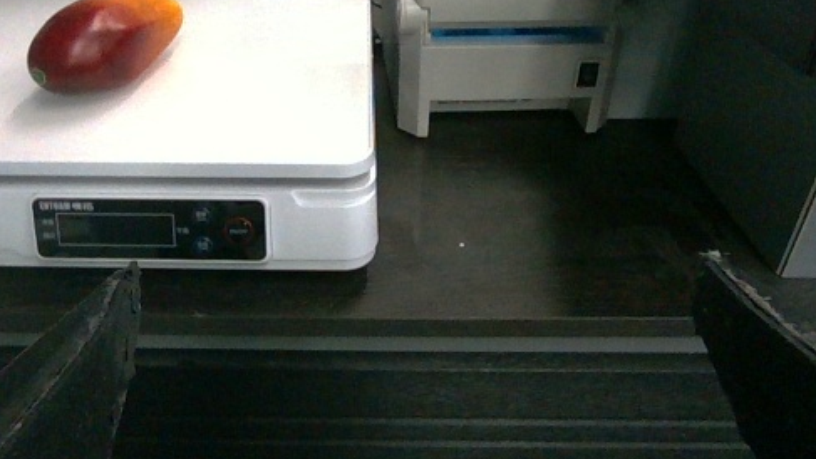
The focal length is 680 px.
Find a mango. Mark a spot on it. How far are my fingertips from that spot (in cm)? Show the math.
Where the fingertips would meet: at (402, 289), depth ~ 10.1 cm
Mango: at (104, 39), depth ~ 41.5 cm
Ahead = object depth - fingertip depth = 41.5 - 10.1 = 31.4 cm
Right of the fingertips ~ -15.5 cm
Down from the fingertips ~ -8.3 cm
Straight-line distance = sqrt(ahead**2 + right**2 + down**2) = sqrt(31.4**2 + (-15.5)**2 + (-8.3)**2) = 36.0 cm
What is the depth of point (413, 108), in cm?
55.2
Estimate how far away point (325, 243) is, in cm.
38.7
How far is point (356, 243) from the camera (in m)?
0.390
